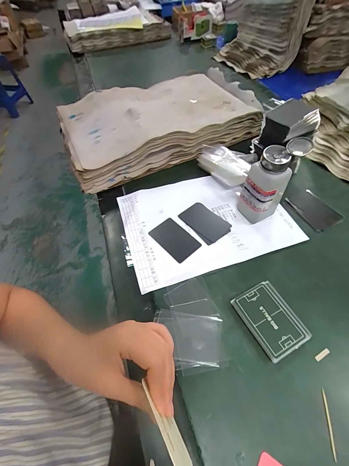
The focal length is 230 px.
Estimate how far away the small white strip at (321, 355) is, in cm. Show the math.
Edge pixels: (315, 360), (329, 350)
Actual size ≈ 2.1 cm
Size in the image = √((329 - 315)² + (360 - 350)²) = 17 px
Depth = focal length × actual size / size in the image = 230 × 2.1 / 17 = 28.4 cm
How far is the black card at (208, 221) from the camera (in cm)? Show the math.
Edge pixels: (189, 207), (222, 237)
Actual size ≈ 8.5 cm
Size in the image = √((222 - 189)² + (237 - 207)²) = 45 px
Depth = focal length × actual size / size in the image = 230 × 8.5 / 45 = 43.4 cm
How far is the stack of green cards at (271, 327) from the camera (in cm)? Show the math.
Edge pixels: (250, 289), (294, 351)
Actual size ≈ 10.4 cm
Size in the image = √((294 - 250)² + (351 - 289)²) = 76 px
Depth = focal length × actual size / size in the image = 230 × 10.4 / 76 = 31.5 cm
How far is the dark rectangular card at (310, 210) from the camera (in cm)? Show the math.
Edge pixels: (292, 195), (331, 226)
Actual size ≈ 9.7 cm
Size in the image = √((331 - 292)² + (226 - 195)²) = 50 px
Depth = focal length × actual size / size in the image = 230 × 9.7 / 50 = 44.6 cm
